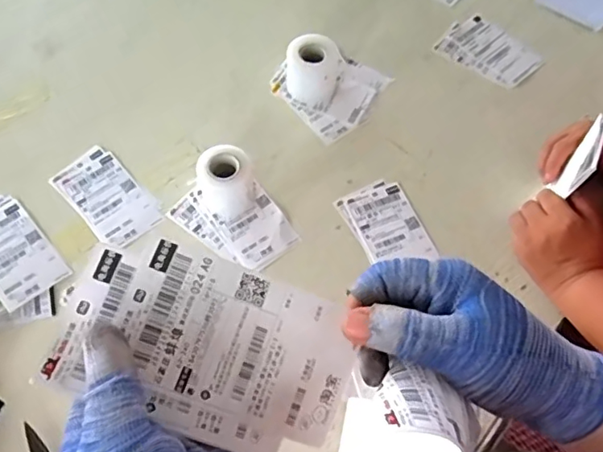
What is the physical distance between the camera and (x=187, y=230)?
63.7cm

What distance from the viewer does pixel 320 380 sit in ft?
0.962

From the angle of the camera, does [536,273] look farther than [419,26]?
No

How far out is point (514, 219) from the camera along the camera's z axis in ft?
2.026

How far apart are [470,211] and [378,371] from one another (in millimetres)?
411

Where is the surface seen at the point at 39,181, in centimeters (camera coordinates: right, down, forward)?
(-32.3, -5.5, 65.3)

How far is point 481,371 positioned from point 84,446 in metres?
0.194

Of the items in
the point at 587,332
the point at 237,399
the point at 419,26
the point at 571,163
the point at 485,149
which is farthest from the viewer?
the point at 419,26

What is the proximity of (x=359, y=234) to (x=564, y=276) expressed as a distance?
22.8 centimetres

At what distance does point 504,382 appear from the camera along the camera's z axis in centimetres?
27.9

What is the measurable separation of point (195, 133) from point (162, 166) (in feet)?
0.208

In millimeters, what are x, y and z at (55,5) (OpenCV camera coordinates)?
(-381, -342, 823)

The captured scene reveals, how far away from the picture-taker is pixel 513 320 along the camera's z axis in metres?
0.284

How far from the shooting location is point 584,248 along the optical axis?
0.573m

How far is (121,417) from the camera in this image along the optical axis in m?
0.234

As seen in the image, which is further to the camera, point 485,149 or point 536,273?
point 485,149

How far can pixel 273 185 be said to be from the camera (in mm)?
667

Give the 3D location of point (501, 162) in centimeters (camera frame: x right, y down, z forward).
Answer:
(25.5, -8.1, 69.1)

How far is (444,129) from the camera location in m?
0.717

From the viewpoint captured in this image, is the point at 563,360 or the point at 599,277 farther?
the point at 599,277

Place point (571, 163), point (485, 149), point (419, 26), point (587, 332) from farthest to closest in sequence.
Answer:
point (419, 26) > point (485, 149) > point (571, 163) > point (587, 332)

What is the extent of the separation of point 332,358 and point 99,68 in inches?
23.52

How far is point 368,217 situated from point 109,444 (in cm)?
46.9
